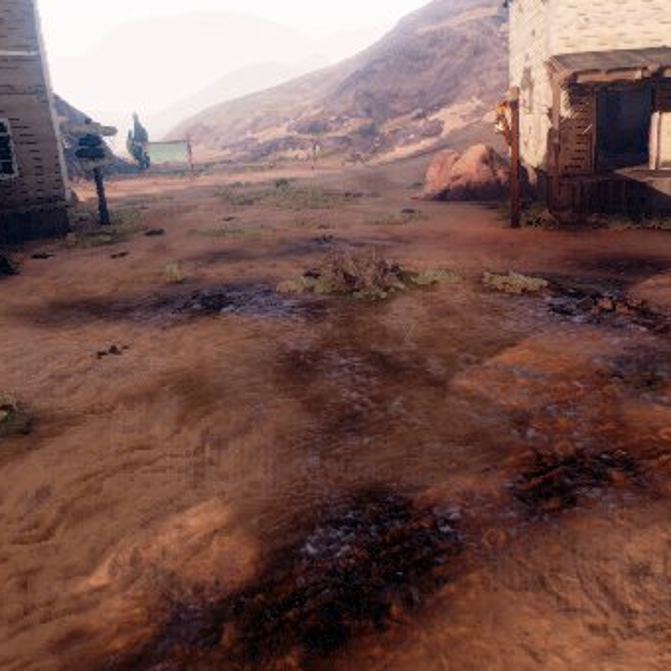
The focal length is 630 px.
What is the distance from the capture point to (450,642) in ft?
12.1

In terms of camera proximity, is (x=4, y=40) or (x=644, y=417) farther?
(x=4, y=40)

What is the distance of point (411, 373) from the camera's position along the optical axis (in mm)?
7274

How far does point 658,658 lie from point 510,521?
1338 millimetres

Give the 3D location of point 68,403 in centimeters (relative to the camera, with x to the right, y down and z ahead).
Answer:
(-286, 69, 708)

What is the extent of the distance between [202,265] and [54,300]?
3.05 meters

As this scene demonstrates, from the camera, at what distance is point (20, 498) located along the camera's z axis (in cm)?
550

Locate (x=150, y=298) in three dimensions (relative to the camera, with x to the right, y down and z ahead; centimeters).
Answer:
(-318, -69, 1118)

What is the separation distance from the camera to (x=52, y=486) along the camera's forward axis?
5619 mm

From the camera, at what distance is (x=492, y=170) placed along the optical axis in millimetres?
20484

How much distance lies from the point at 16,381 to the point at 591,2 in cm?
1608

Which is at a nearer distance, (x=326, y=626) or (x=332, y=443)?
(x=326, y=626)

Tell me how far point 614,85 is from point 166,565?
1678 cm

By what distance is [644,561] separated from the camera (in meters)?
4.13

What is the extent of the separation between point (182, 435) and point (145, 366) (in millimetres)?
2034

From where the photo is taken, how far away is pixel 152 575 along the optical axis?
4454 mm

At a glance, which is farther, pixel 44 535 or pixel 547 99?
pixel 547 99

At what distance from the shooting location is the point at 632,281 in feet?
33.5

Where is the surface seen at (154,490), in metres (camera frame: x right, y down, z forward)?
(-1.47, 1.24, 5.44)

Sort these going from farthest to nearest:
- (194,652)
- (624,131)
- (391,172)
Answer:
(391,172) > (624,131) > (194,652)

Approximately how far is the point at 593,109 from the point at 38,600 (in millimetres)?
16934

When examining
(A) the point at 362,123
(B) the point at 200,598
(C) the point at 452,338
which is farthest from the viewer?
(A) the point at 362,123

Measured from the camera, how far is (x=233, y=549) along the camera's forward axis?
15.2 feet
